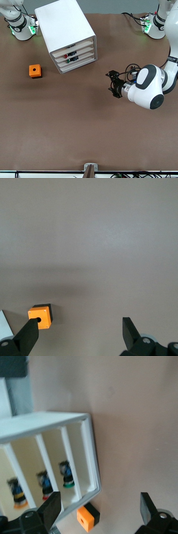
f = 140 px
In the approach direction, what's the distance between the fingertips and the button @ column 17, row 494 (centimetres)? Number only.
=> 18.3
Where does the button @ column 17, row 494 sit laterally compared with the fingertips (centimetres)?
=> left 21.8
